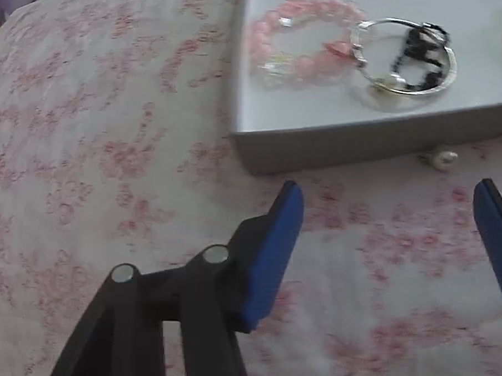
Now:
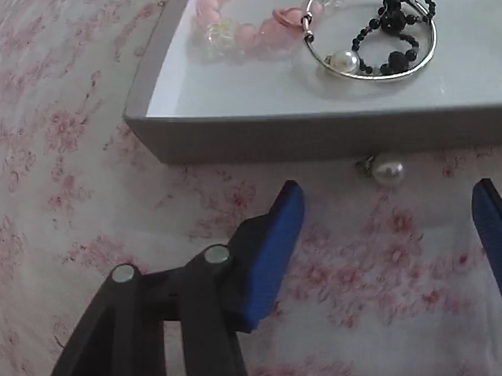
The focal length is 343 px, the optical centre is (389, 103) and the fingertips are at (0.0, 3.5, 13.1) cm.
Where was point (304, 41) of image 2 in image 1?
[357, 67]
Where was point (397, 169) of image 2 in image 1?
[452, 156]
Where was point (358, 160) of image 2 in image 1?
[417, 154]
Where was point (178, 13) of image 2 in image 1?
[242, 47]
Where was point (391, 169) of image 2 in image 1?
[447, 156]
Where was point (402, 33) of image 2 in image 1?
[427, 57]
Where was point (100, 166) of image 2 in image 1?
[179, 187]
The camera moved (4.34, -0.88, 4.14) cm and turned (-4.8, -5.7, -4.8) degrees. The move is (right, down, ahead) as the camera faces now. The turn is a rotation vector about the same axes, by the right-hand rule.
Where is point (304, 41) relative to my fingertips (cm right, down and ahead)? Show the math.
Same point in image 1: (357, 67)
Lens distortion: small
Without the rotation = (357, 67) rotated by (4.8, 5.7, 4.8) degrees = (395, 37)
Parallax in x = 395 - 304 = 91 px
Pixels from centre = 395 - 389 = 6 px
Depth = (focal length * move right - pixels from centre * move ahead) / parallax = (343 * 4.34 - 6 * 4.14) / 91 = (1488.62 - 24.84) / 91 = 1463.78 / 91 = 16.1 cm
Right of the camera ≈ -4.1 cm
Down from the camera ≈ -3.1 cm
Offset = (right, down, depth) - fingertips = (-4.1, -3.1, 16.1) - (0.0, 3.5, 13.1) = (-4.1, -6.6, 3.0) cm
Between the fingers? no
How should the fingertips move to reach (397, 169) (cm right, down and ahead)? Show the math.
Same point in image 1: (452, 156)
Lens distortion: small
Without the rotation = (452, 156) rotated by (4.8, 5.7, 4.8) degrees = (484, 134)
Parallax in x = 484 - 397 = 87 px
Pixels from centre = 484 - 389 = 95 px
Depth = (focal length * move right - pixels from centre * move ahead) / parallax = (343 * 4.34 - 95 * 4.14) / 87 = (1488.62 - 393.3) / 87 = 1095.32 / 87 = 12.6 cm
Right of the camera = (x - centre x) * depth / focal length = (397 - 389) * 12.6 / 343 = 0.3 cm
Down from the camera = (y - centre y) * depth / focal length = (169 - 103) * 12.6 / 343 = 2.4 cm
Offset = (right, down, depth) - fingertips = (0.3, 2.4, 12.6) - (0.0, 3.5, 13.1) = (0.3, -1.1, -0.5) cm
Between the fingers? maybe
